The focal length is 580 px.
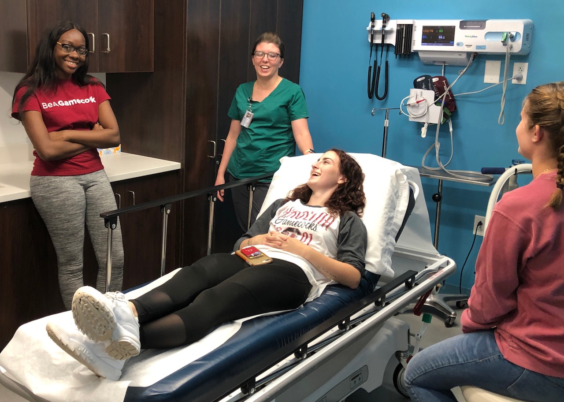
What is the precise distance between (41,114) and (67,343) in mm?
1257

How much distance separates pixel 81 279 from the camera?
268 centimetres

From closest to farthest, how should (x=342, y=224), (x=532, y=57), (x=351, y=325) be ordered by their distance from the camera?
(x=351, y=325) → (x=342, y=224) → (x=532, y=57)

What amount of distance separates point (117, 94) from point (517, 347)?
107 inches

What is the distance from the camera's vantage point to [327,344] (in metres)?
1.85

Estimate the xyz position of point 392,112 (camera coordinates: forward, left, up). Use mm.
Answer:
(3662, -703, 561)

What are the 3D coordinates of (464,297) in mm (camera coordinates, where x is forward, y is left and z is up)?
(3385, -1069, -565)

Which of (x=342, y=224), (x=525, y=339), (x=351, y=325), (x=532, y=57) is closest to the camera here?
(x=525, y=339)

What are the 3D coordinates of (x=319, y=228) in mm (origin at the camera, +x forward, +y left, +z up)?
(2297, -148, -108)

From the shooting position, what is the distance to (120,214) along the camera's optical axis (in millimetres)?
2186

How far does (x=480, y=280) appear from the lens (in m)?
1.64

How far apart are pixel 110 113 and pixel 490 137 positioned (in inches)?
83.5

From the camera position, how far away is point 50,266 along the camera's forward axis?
2.77 meters

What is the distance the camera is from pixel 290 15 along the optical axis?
12.5 ft

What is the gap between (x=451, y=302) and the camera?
3365 mm

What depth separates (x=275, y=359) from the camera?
160cm

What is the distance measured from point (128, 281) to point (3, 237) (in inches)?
31.4

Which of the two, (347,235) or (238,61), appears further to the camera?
(238,61)

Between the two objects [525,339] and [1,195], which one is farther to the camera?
[1,195]

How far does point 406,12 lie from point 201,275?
2290mm

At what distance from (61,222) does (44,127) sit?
1.39 feet

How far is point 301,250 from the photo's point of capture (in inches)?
85.9

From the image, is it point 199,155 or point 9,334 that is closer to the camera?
point 9,334
